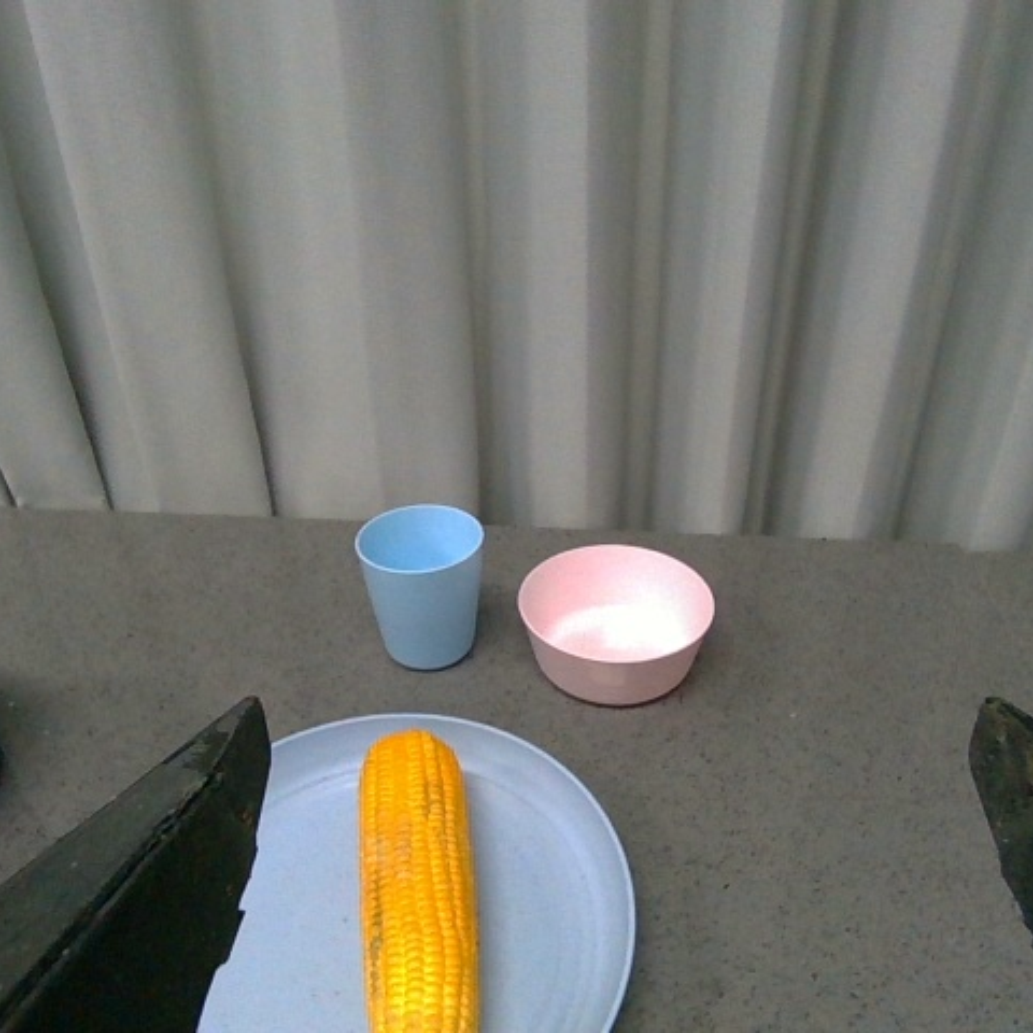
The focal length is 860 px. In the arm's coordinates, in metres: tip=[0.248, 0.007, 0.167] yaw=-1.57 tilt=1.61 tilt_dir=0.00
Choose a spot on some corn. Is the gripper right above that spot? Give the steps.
Corn: at (418, 924)
Spot straight below the gripper: below the image
Error right in the image: about -0.058 m
Error up in the image: about 0.141 m
Image right, in the arm's axes = (cos(yaw), sin(yaw)) = (cos(-1.57), sin(-1.57)) = (0.001, -1.000)
Image up, in the arm's axes = (-sin(yaw), cos(yaw)) = (1.000, 0.001)
Move = error right * image right + error up * image up = -0.058 * (0.001, -1.000) + 0.141 * (1.000, 0.001) = (0.141, 0.058) m
Goal = tip + move = (0.248, 0.007) + (0.141, 0.058) = (0.389, 0.065) m
Distance to move = sqrt(0.141^2 + 0.058^2) = 0.152 m
Lined up (within 0.02 m)? 0.152 >= 0.02, so no
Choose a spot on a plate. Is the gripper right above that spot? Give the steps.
Plate: at (558, 913)
Spot straight below the gripper: below the image
Error right in the image: about -0.004 m
Error up in the image: about 0.177 m
Image right, in the arm's axes = (cos(yaw), sin(yaw)) = (cos(-1.57), sin(-1.57)) = (0.001, -1.000)
Image up, in the arm's axes = (-sin(yaw), cos(yaw)) = (1.000, 0.001)
Move = error right * image right + error up * image up = -0.004 * (0.001, -1.000) + 0.177 * (1.000, 0.001) = (0.177, 0.004) m
Goal = tip + move = (0.248, 0.007) + (0.177, 0.004) = (0.425, 0.011) m
Distance to move = sqrt(0.177^2 + 0.004^2) = 0.177 m
Lined up (within 0.02 m)? 0.177 >= 0.02, so no
